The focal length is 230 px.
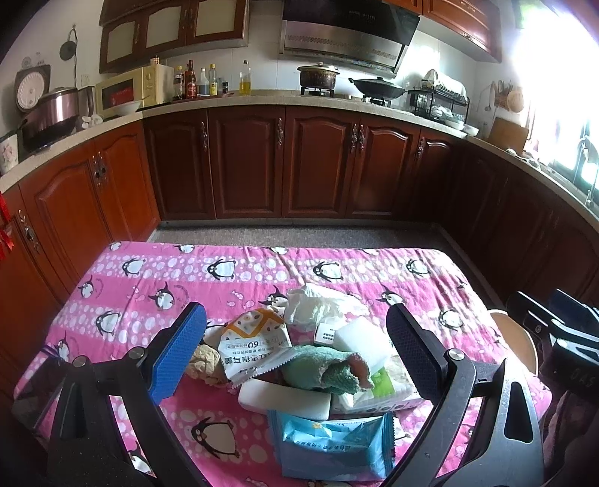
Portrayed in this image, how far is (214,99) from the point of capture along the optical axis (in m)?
0.932

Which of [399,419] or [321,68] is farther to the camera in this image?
[321,68]

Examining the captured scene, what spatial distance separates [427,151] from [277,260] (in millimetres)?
1314

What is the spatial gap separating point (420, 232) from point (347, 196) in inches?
26.33

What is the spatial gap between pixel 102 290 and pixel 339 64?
183.6 cm

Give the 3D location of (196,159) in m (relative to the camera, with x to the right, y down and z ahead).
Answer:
(-0.548, -0.471, 1.121)

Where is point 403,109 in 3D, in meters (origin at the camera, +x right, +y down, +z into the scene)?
(0.878, -1.116, 1.505)

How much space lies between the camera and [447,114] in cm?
130.5

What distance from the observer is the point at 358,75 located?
1.336 metres

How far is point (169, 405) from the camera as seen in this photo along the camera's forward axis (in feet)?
0.651

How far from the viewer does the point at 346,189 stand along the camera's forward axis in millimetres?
1335

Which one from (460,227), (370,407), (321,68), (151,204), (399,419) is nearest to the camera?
(370,407)

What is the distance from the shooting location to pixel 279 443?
149mm

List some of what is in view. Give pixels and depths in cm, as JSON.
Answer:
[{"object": "pink tablecloth", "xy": [232, 284], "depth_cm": 37.1}]

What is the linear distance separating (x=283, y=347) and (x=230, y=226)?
4.221ft

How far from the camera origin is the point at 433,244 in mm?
1417

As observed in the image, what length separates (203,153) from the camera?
43.55 inches

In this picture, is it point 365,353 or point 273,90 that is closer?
point 365,353
